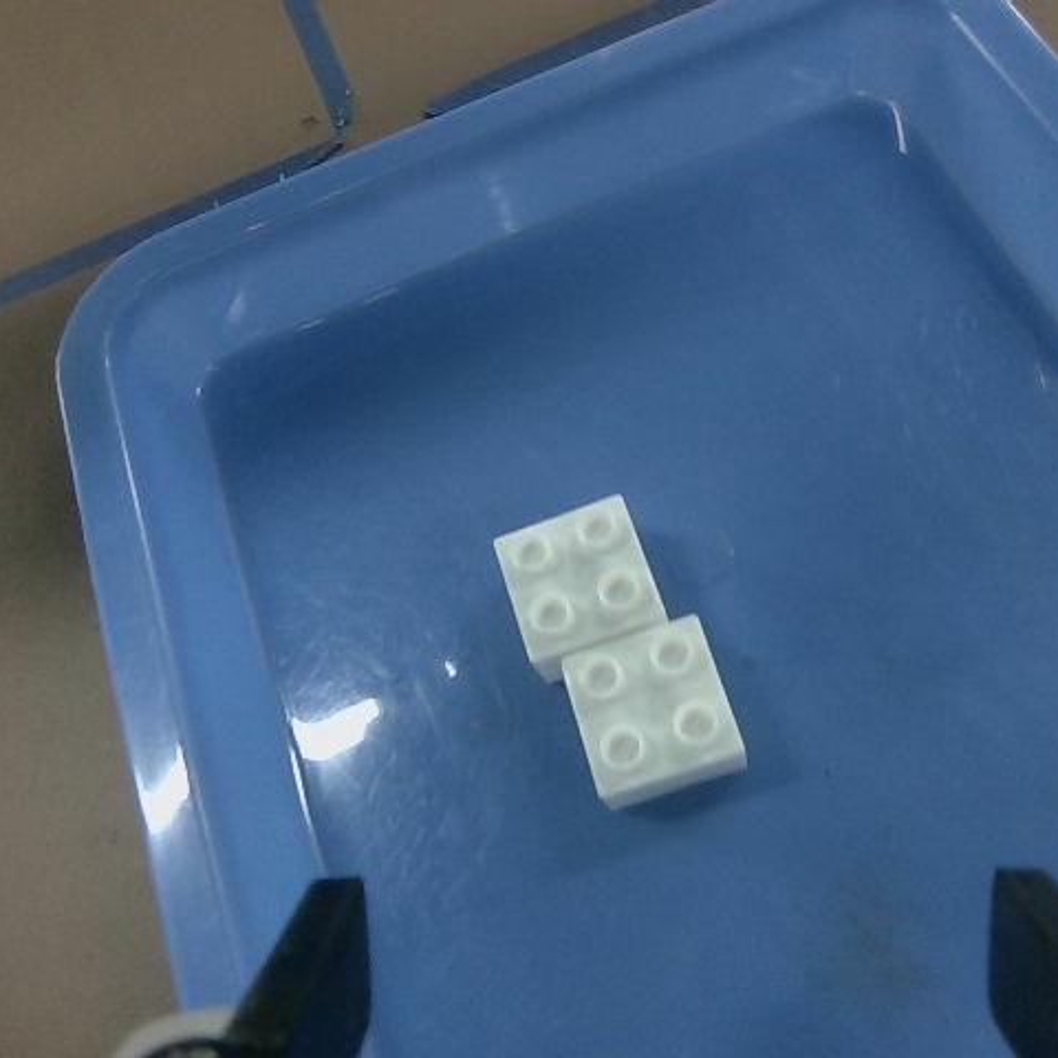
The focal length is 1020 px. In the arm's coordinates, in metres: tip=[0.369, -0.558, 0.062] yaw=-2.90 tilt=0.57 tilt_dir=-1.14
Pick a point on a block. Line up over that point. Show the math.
Block: at (660, 728)
Going straight down, the gripper lands at: (694, 938)
Offset right in the image ~ -0.004 m
Offset up in the image ~ 0.039 m
Image right, in the arm's axes = (cos(yaw), sin(yaw)) = (cos(-2.90), sin(-2.90)) = (-0.971, -0.239)
Image up, in the arm's axes = (-sin(yaw), cos(yaw)) = (0.239, -0.971)
Move = offset right * image right + offset up * image up = -0.004 * (-0.971, -0.239) + 0.039 * (0.239, -0.971) = (0.013, -0.037) m
Goal = tip + move = (0.369, -0.558) + (0.013, -0.037) = (0.382, -0.595) m
Length of the move = sqrt(0.013**2 + (-0.037)**2) = 0.039 m
Lined up before the move (within 0.02 m)? 0.039 >= 0.02, so no
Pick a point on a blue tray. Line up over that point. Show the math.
Blue tray: at (821, 281)
Going straight down, the gripper lands at: (694, 938)
Offset right in the image ~ 0.044 m
Offset up in the image ~ 0.162 m
Image right, in the arm's axes = (cos(yaw), sin(yaw)) = (cos(-2.90), sin(-2.90)) = (-0.971, -0.239)
Image up, in the arm's axes = (-sin(yaw), cos(yaw)) = (0.239, -0.971)
Move = offset right * image right + offset up * image up = 0.044 * (-0.971, -0.239) + 0.162 * (0.239, -0.971) = (-0.004, -0.168) m
Goal = tip + move = (0.369, -0.558) + (-0.004, -0.168) = (0.365, -0.726) m
Length of the move = sqrt((-0.004)**2 + (-0.168)**2) = 0.168 m
Lined up before the move (within 0.02 m)? 0.168 >= 0.02, so no
